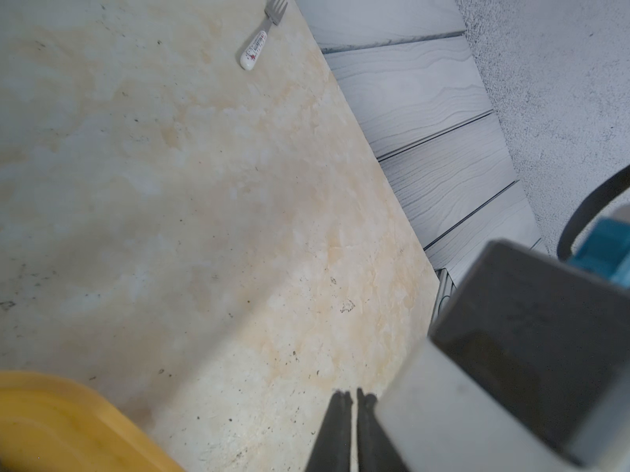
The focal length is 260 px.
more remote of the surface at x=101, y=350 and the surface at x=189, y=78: the surface at x=189, y=78
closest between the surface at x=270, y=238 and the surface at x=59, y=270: the surface at x=59, y=270
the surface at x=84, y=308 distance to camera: 17 centimetres
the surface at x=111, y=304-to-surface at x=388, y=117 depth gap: 33 centimetres
